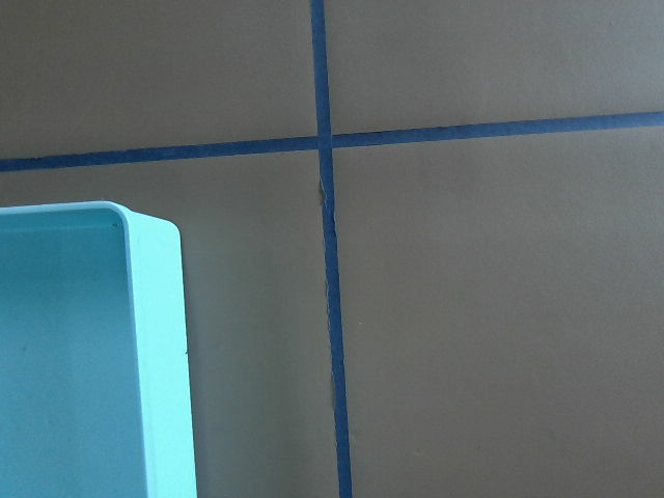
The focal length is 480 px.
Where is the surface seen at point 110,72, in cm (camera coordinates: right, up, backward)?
(-17.6, 13.8, -37.7)

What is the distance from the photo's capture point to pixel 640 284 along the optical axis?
368 millimetres

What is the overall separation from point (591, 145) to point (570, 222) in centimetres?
6.1

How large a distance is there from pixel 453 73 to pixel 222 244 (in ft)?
0.732

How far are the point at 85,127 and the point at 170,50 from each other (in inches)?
3.58

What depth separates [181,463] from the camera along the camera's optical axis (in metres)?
0.349

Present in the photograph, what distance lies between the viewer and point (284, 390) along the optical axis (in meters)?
0.381

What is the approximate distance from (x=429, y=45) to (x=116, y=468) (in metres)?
0.414

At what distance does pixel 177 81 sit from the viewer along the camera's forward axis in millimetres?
376

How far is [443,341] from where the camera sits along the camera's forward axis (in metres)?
0.375

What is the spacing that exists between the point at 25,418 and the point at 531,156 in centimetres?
45.1

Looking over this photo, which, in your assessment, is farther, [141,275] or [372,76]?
[372,76]

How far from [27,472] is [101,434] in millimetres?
70

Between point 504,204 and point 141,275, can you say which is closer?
point 141,275

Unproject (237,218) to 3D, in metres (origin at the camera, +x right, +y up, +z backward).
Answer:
(-0.076, 0.023, -0.378)

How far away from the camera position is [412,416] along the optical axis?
378mm

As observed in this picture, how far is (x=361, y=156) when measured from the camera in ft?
1.223

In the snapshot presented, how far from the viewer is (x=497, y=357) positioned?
1.228 ft

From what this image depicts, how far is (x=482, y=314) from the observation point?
1.226ft

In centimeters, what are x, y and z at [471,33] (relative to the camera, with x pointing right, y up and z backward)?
(10.6, 16.3, -36.6)

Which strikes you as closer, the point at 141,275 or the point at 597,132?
the point at 141,275
